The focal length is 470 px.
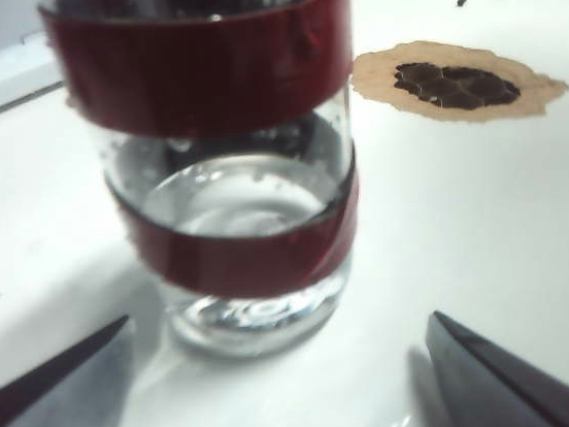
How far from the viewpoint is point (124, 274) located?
180 millimetres

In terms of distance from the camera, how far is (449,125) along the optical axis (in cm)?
22.1

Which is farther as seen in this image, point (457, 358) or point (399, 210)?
point (399, 210)

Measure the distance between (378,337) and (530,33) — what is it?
23.5 centimetres

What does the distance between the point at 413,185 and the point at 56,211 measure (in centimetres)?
16.2

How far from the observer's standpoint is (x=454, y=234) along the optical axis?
0.172 m

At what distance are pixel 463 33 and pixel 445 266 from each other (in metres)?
0.191

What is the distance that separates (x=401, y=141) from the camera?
21.5cm

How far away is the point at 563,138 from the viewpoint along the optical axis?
20.6 cm

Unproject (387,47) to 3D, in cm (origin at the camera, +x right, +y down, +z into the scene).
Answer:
(6.2, -10.0, 28.6)

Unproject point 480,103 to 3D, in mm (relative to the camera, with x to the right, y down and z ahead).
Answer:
(97, -54, 233)

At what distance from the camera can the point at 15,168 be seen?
25.1 cm

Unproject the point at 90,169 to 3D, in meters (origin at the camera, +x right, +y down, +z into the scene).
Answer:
(-0.099, -0.022, 0.239)

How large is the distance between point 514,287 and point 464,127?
0.092 meters

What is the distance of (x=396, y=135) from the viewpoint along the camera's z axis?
0.720ft

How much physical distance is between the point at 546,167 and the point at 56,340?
19.8cm

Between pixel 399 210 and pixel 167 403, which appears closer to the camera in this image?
pixel 167 403

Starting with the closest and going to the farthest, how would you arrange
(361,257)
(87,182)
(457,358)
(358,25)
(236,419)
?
(457,358)
(236,419)
(361,257)
(87,182)
(358,25)

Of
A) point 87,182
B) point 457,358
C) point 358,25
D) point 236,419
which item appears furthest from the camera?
point 358,25

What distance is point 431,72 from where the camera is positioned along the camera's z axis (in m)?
0.258

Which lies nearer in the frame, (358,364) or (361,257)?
(358,364)

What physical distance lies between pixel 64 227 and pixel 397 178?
14.8cm

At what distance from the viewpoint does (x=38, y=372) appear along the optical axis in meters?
0.079
